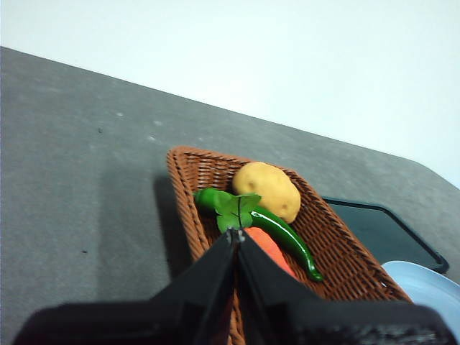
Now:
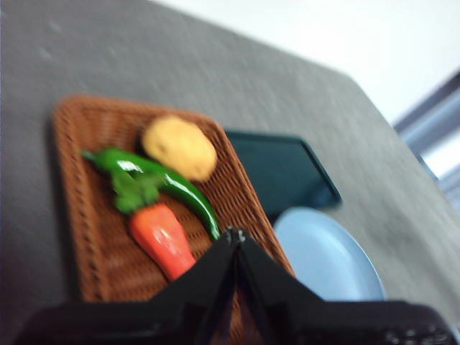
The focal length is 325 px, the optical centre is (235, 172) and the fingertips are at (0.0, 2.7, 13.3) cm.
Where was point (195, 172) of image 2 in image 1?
[282, 209]
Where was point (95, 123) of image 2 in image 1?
[194, 167]
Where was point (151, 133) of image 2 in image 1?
[240, 173]
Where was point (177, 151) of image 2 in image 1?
[265, 185]
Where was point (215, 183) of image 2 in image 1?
[304, 222]
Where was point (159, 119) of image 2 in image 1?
[246, 164]
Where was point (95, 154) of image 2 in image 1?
[195, 190]
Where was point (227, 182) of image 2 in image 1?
[315, 220]
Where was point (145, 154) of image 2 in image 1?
[236, 194]
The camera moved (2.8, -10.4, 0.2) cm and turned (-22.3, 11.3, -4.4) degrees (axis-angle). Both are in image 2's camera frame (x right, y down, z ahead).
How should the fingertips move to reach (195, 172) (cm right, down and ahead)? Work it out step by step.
Same point in image 1: (282, 209)
Lens distortion: small
Without the rotation = (282, 209) rotated by (22.3, -11.3, 4.4) degrees = (219, 81)
Parallax in y = 81 - 172 = -91 px
Pixels from centre = 81 - 172 = -91 px
Depth = (focal length * move down - pixels from centre * move ahead) / parallax = (325 * (-10.4) - (-91) * 0.2) / (-91) = (-3380 - (-18.2)) / (-91) = -3361.8 / (-91) = 36.9 cm
Right of the camera = (x - centre x) * depth / focal length = (195 - 235) * 36.9 / 325 = -4.5 cm
Down from the camera = (y - centre y) * depth / focal length = (172 - 172) * 36.9 / 325 = 0.0 cm
From the fingertips = (right, down, depth) - fingertips = (-4.5, 0.0, 36.9) - (0.0, 2.7, 13.3) = (-4.5, -2.7, 23.6) cm
Would closing now pinch that exact spot? no
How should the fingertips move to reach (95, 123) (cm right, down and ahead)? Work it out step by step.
Same point in image 1: (194, 167)
Lens distortion: small
Without the rotation = (194, 167) rotated by (22.3, -11.3, 4.4) degrees = (124, 22)
Parallax in y = 22 - 123 = -101 px
Pixels from centre = 22 - 172 = -150 px
Depth = (focal length * move down - pixels from centre * move ahead) / parallax = (325 * (-10.4) - (-150) * 0.2) / (-101) = (-3380 - (-30)) / (-101) = -3350 / (-101) = 33.2 cm
Right of the camera ≈ -14.1 cm
Down from the camera ≈ -5.0 cm
From the fingertips = (right, down, depth) - fingertips = (-14.1, -5.0, 33.2) - (0.0, 2.7, 13.3) = (-14.1, -7.7, 19.9) cm
Would closing now pinch that exact spot? no
